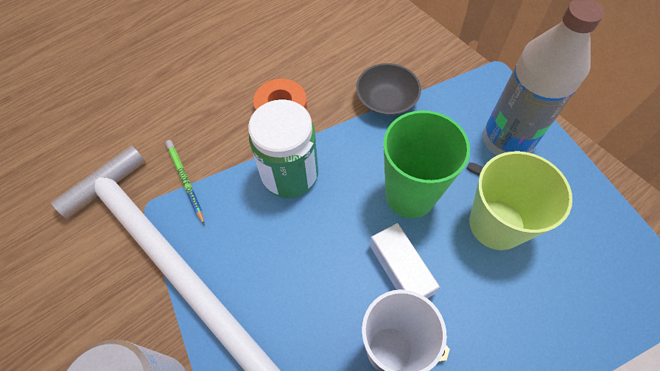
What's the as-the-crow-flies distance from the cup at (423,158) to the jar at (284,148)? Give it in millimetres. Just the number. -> 168
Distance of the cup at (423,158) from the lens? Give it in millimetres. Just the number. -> 511
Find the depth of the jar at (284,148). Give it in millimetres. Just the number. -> 440
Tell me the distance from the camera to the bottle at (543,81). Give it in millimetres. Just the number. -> 432
